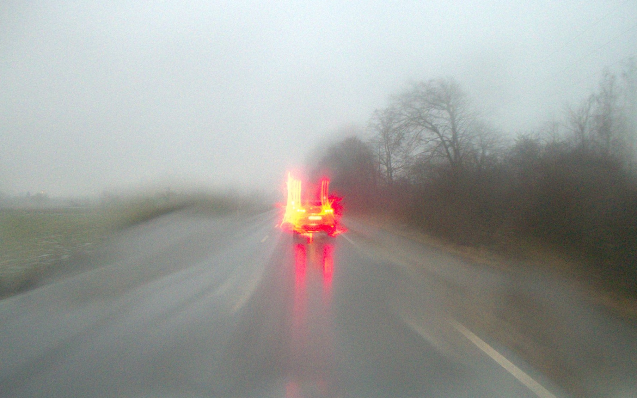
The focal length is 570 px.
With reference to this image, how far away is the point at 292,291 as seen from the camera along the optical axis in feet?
32.3

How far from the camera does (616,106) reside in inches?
2048

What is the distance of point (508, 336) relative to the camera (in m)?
7.08

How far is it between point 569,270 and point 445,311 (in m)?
7.32

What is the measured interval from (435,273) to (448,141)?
2806 cm

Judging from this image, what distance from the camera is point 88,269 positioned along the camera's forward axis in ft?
49.7

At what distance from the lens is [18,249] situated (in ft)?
105

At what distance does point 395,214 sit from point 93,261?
28943 mm

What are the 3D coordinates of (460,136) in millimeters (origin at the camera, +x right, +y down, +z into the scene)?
(10022, -4146, 39990)

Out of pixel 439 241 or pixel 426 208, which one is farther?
pixel 426 208

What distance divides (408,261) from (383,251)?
127 inches

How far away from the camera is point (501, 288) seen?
11.6m

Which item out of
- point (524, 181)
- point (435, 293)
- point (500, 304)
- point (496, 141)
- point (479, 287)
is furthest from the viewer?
point (496, 141)

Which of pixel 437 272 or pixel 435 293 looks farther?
pixel 437 272

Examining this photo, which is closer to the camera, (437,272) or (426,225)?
(437,272)

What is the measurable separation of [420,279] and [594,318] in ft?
12.8

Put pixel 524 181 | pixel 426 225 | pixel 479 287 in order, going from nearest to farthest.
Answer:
1. pixel 479 287
2. pixel 524 181
3. pixel 426 225

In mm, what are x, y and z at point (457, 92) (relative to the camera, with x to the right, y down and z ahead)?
(9536, -6952, 39014)

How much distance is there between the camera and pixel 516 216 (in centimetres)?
1752

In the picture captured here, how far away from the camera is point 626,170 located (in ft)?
40.4

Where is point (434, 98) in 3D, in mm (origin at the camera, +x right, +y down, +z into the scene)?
(7950, -6538, 38918)

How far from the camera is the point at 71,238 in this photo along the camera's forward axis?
130ft

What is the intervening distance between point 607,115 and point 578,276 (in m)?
45.5
